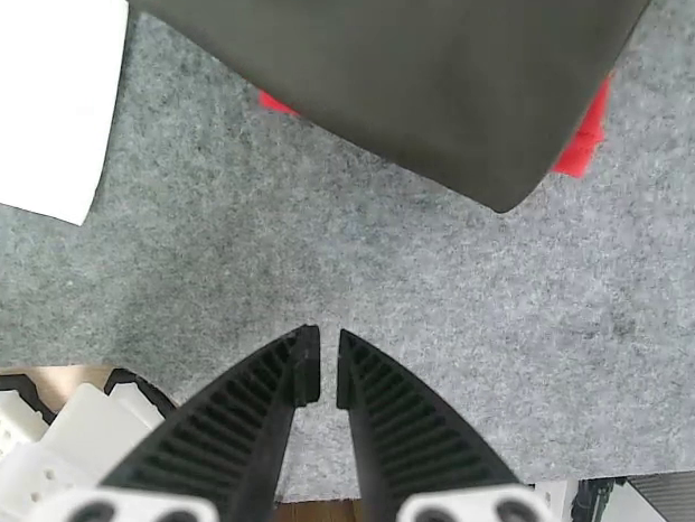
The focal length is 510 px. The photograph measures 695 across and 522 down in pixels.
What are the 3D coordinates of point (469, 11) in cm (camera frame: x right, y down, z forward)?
(3.7, -7.5, 15.3)

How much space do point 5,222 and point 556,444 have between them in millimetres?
316

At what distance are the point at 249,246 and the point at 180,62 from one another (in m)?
0.085

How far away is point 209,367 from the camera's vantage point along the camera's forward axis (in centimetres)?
26.0

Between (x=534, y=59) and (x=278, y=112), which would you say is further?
(x=278, y=112)

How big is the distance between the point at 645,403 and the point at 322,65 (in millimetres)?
279

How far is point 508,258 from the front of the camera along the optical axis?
0.263 m

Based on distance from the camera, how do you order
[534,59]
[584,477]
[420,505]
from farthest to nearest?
[584,477]
[534,59]
[420,505]

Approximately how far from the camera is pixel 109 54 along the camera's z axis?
0.675 ft

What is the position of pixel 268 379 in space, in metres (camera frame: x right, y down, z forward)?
(-0.018, 0.026, 0.112)

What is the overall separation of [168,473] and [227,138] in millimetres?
169

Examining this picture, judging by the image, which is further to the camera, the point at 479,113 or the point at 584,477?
the point at 584,477

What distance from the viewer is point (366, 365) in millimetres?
116

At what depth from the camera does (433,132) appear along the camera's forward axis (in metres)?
0.167

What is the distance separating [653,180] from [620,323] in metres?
0.080

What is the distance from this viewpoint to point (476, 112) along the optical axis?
16.3cm

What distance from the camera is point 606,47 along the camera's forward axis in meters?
0.153

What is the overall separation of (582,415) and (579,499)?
4.668ft

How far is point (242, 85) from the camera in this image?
217 mm

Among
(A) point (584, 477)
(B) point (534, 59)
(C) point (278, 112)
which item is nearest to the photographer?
(B) point (534, 59)

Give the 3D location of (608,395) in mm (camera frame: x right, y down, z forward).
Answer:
(153, 79, 302)

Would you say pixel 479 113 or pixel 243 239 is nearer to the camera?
pixel 479 113

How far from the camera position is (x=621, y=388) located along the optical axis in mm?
302
